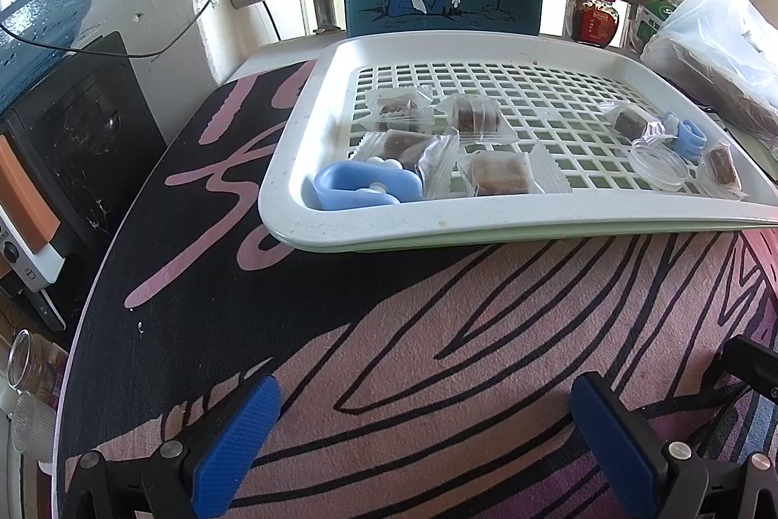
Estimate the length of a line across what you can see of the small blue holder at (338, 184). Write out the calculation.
Physical size: about 4.1 cm
Edges: (315, 189), (418, 177)
Size in the image = sqrt((418 - 315)^2 + (189 - 177)^2) = 104 px
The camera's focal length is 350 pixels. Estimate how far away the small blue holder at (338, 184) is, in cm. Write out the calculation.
Depth = focal length * physical size / size in the image = 350 * 4.1 / 104 = 13.8 cm
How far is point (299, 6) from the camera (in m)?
0.629
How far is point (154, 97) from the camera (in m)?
0.298
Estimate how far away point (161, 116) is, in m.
0.318
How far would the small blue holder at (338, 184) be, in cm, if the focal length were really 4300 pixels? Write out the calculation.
Depth = focal length * physical size / size in the image = 4300 * 4.1 / 104 = 169.5 cm
